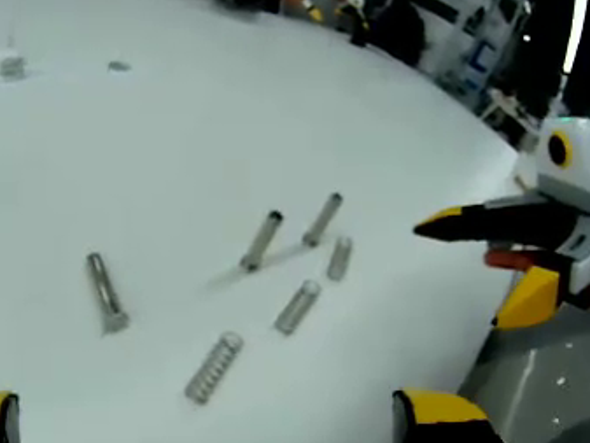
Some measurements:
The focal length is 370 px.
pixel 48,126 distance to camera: 12.5 inches.
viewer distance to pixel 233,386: 8.8 inches.
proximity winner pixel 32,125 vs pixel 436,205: Pixel 32,125.
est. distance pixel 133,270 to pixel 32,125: 8.5 inches.
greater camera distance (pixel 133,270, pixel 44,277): Pixel 133,270.
